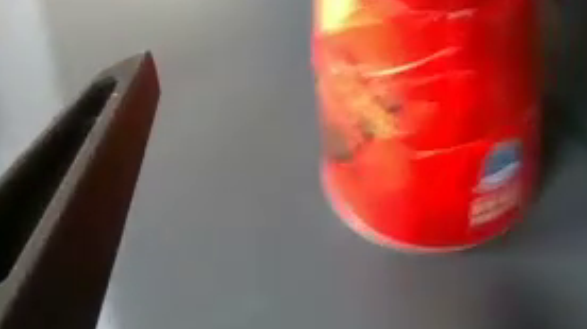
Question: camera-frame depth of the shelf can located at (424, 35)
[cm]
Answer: Around 14.7 centimeters

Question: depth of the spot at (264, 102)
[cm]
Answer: Around 26.3 centimeters

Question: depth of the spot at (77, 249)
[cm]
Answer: Around 9.4 centimeters

